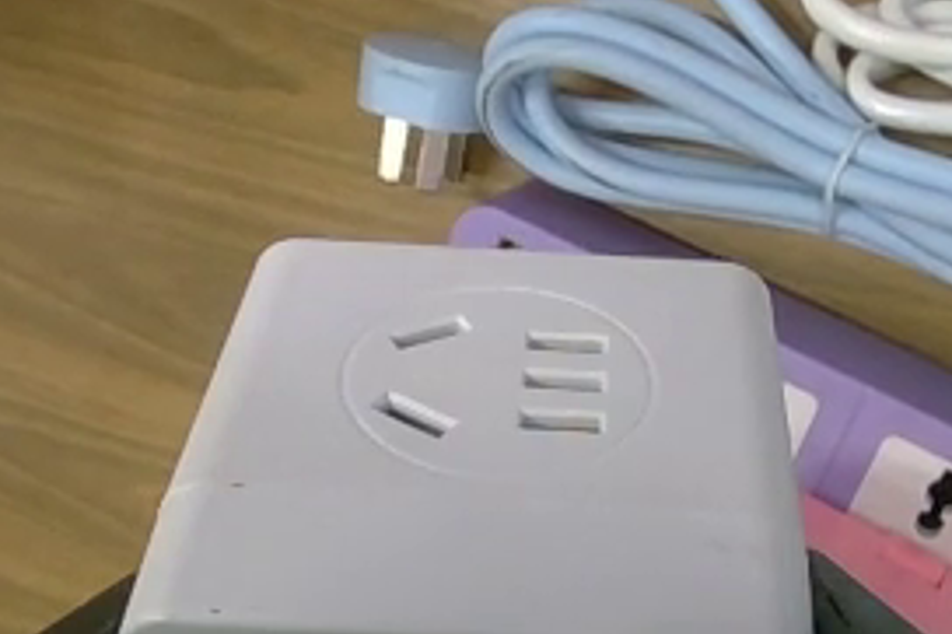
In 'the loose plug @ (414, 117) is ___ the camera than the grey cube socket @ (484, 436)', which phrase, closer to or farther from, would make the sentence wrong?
closer to
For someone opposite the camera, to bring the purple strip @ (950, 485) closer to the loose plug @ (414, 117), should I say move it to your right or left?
right
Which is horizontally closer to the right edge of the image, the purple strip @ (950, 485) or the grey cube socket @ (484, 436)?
the purple strip
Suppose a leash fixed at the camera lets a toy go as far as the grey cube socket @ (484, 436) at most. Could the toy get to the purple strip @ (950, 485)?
no
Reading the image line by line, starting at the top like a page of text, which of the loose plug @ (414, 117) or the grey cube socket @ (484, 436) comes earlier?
the loose plug
